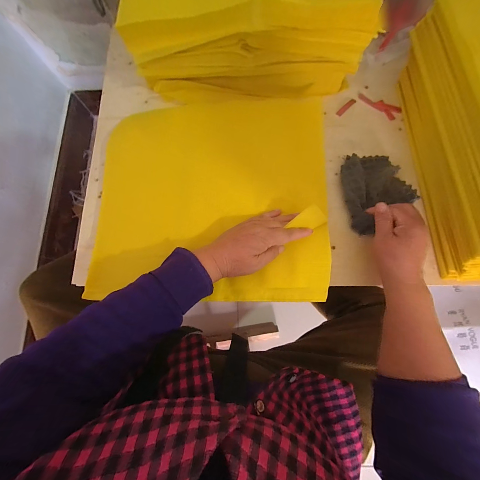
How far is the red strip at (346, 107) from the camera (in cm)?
40.8
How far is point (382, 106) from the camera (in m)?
0.403
